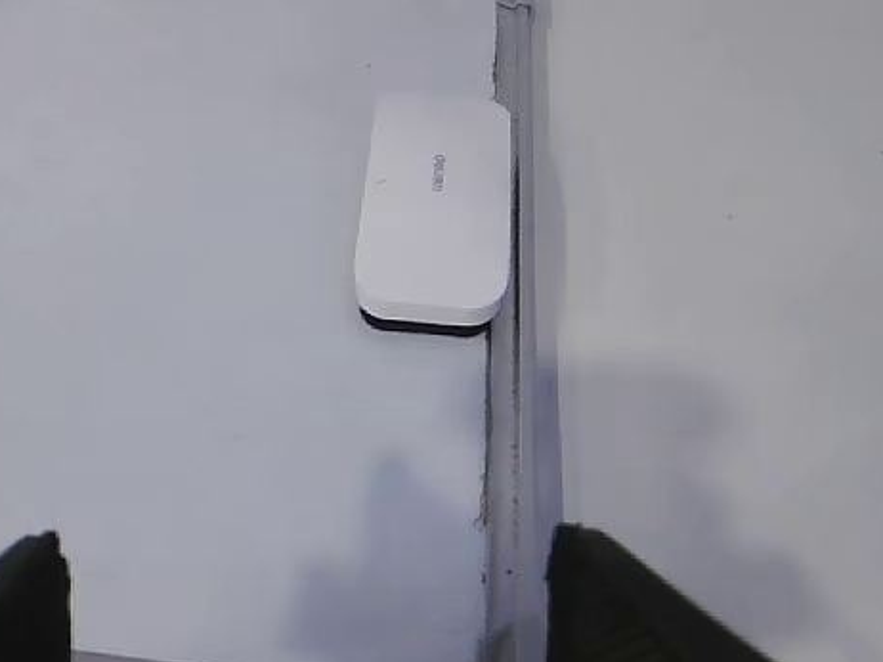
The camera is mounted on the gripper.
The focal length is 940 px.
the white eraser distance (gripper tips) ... 12 inches
